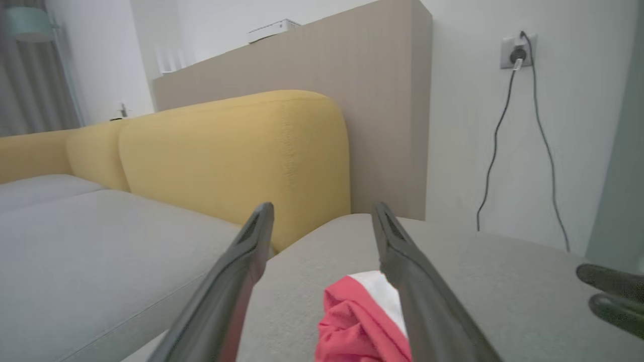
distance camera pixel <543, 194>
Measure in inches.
31.3in.

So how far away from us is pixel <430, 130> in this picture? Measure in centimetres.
94.1cm.

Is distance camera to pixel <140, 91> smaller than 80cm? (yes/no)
No.

